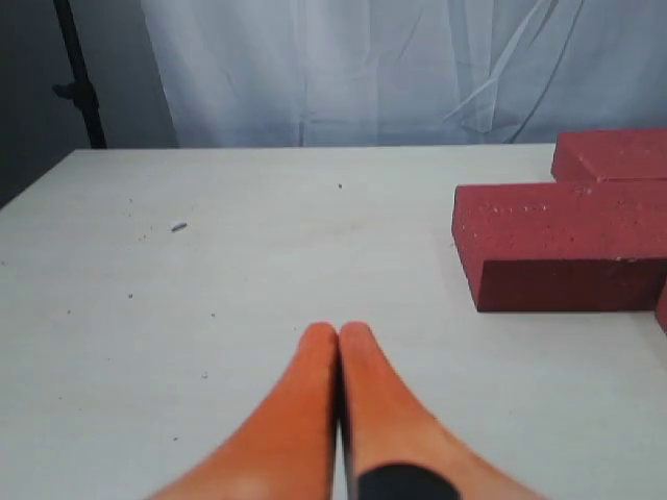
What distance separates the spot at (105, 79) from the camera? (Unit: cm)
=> 71cm
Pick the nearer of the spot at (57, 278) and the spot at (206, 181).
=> The spot at (57, 278)
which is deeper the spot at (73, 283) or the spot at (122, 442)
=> The spot at (73, 283)
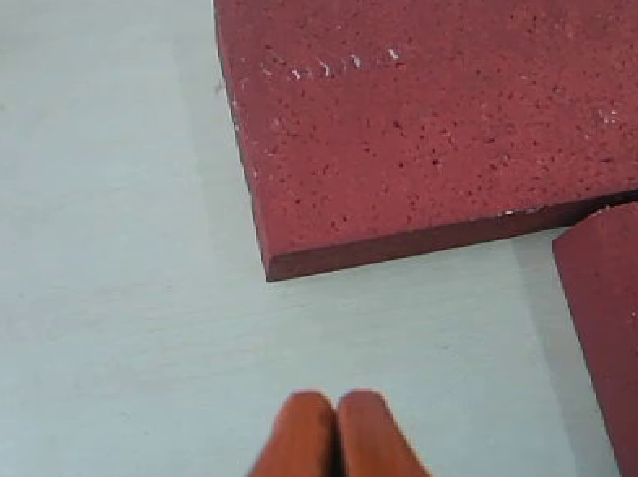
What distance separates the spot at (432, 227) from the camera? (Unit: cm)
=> 31cm
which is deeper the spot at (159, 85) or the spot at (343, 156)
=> The spot at (159, 85)
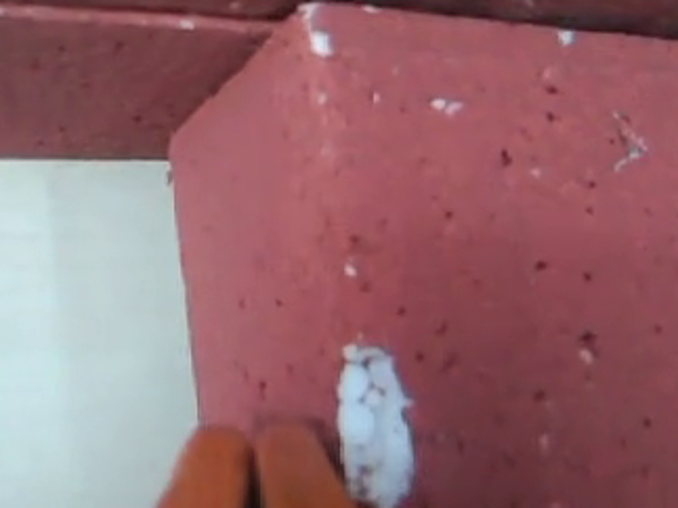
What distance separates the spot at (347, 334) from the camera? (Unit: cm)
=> 12cm
